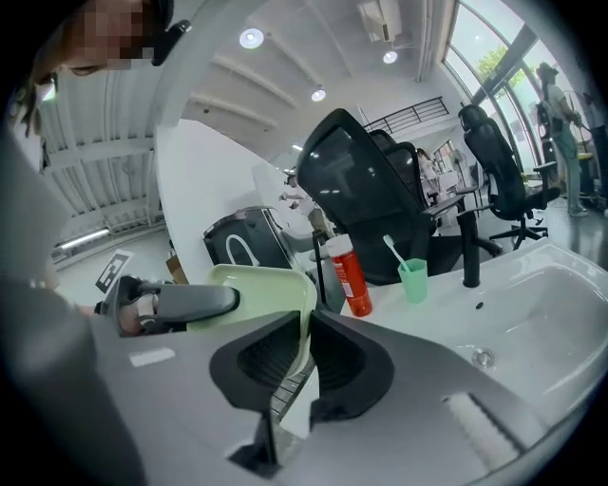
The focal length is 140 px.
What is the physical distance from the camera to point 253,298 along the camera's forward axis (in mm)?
127

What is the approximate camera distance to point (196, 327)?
10.7 cm

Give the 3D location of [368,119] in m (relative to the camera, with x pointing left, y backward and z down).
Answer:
(-2.129, -3.867, -4.243)

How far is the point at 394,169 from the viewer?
290 mm

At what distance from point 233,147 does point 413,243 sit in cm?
344.0

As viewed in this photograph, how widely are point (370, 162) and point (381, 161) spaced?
3.0 centimetres

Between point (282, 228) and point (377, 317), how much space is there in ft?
3.972

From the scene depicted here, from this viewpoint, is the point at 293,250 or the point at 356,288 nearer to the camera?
the point at 356,288

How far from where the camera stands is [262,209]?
1.222 meters

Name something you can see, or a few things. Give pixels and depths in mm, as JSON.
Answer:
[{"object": "soap dish", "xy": [262, 284], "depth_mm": 132}]

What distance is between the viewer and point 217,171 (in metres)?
2.081

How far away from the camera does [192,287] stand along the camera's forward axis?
9.9cm

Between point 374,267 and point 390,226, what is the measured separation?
176mm

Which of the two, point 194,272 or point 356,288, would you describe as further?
point 194,272

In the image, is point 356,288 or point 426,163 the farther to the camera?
point 426,163

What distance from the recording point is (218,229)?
3.349ft

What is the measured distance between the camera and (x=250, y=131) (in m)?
4.697

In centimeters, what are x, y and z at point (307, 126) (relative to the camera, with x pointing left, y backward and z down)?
(-0.7, -469.7, -443.4)
